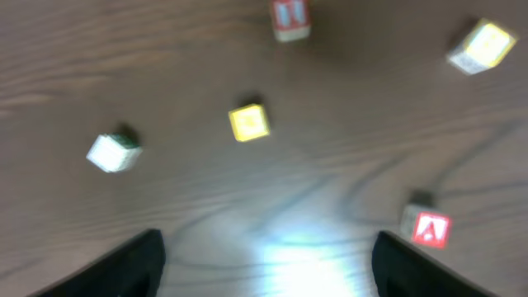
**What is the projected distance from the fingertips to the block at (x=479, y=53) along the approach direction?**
183 millimetres

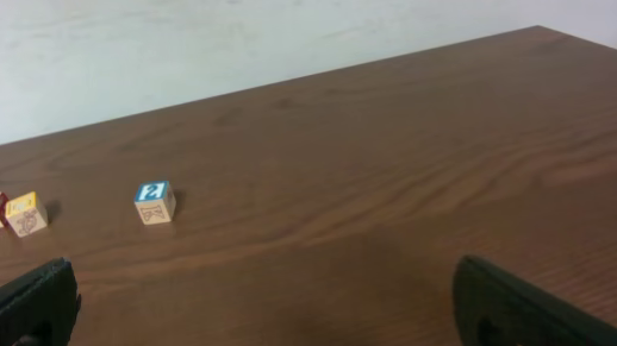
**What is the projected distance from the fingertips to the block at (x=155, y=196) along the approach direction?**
245 millimetres

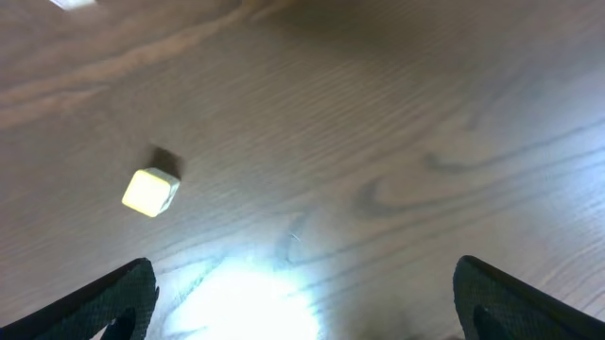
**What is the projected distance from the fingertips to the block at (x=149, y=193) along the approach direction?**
145 millimetres

